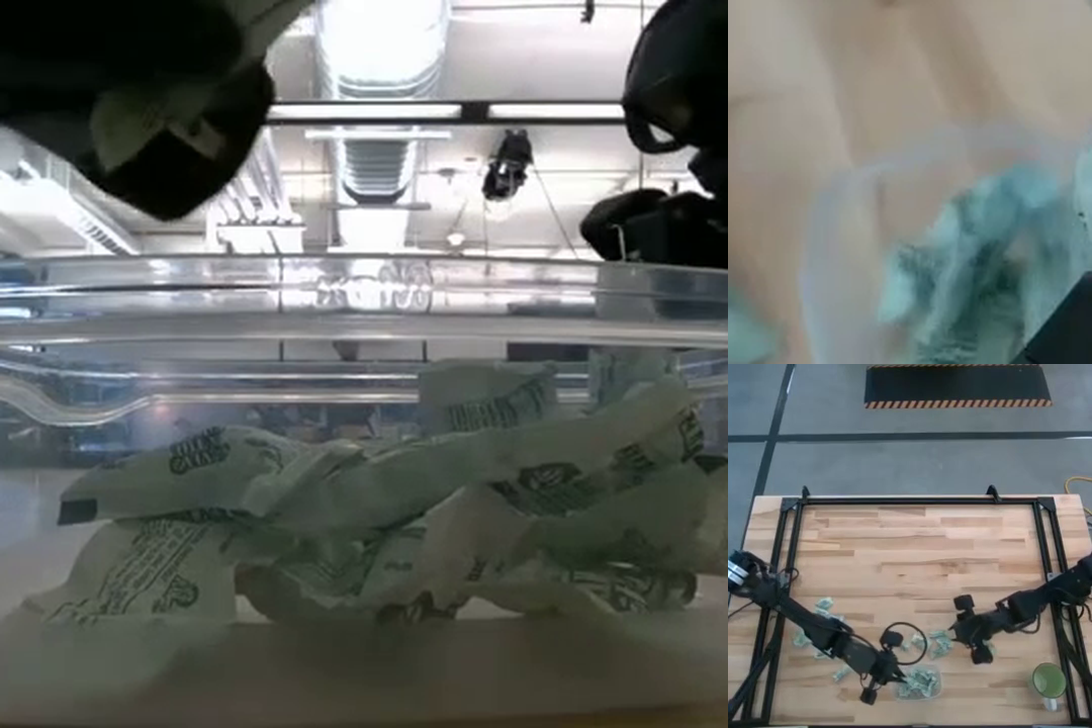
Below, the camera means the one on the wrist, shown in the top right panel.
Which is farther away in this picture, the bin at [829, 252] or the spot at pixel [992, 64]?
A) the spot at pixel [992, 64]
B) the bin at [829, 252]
A
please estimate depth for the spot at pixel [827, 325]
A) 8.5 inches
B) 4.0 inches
A
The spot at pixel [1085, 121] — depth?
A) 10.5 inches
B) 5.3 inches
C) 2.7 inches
A
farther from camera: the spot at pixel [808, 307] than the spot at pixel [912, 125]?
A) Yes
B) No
B
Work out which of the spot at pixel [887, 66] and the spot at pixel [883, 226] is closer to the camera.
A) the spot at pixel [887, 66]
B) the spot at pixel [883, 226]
B
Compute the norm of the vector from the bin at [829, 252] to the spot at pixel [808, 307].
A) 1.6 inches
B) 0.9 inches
B
